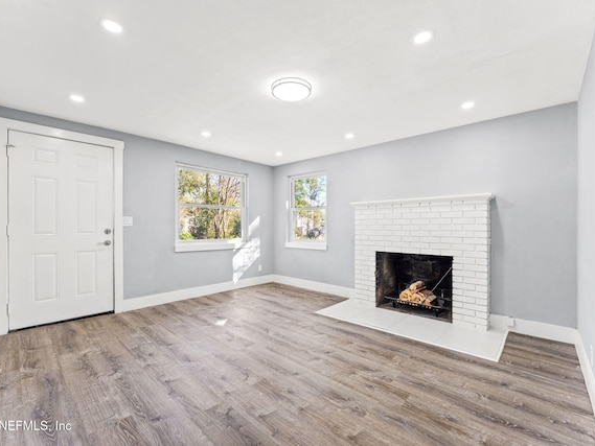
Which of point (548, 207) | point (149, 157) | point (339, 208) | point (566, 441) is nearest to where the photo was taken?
point (566, 441)

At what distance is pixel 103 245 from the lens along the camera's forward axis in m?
3.70

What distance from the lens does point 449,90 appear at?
2.71m

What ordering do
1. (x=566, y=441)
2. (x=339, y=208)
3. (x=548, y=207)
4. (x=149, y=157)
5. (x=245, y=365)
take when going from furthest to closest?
(x=339, y=208)
(x=149, y=157)
(x=548, y=207)
(x=245, y=365)
(x=566, y=441)

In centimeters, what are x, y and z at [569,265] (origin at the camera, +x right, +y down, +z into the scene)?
(269, 43, 297)

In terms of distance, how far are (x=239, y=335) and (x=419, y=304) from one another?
237 cm

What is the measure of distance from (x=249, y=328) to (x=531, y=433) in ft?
8.10

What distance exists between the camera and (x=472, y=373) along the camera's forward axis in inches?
93.4

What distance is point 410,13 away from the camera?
5.72 ft

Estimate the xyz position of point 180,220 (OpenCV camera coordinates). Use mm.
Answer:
(-1865, -33, 4595)

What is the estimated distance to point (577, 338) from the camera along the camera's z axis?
9.18ft

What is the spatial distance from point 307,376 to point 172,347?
138 centimetres

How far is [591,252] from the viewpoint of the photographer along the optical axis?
2.08m

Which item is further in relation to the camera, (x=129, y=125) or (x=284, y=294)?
(x=284, y=294)

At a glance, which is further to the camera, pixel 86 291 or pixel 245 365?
pixel 86 291

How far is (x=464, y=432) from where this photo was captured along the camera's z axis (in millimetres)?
1693

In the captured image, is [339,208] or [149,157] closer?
[149,157]

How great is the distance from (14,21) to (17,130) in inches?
72.9

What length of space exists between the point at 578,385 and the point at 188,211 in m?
4.78

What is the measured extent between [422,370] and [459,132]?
9.21 ft

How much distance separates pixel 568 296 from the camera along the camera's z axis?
2.98 metres

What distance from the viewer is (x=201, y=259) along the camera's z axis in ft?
15.5

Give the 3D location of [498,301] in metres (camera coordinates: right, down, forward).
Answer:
(2.25, 0.88, 3.35)
